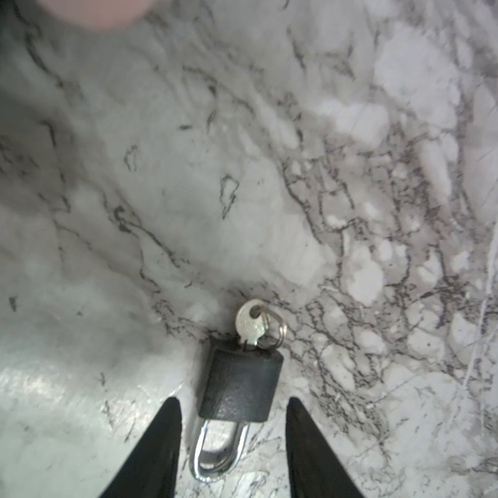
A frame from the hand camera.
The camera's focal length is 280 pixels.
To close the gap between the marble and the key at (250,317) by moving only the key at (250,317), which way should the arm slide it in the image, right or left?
Right
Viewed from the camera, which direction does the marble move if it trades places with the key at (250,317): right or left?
Left
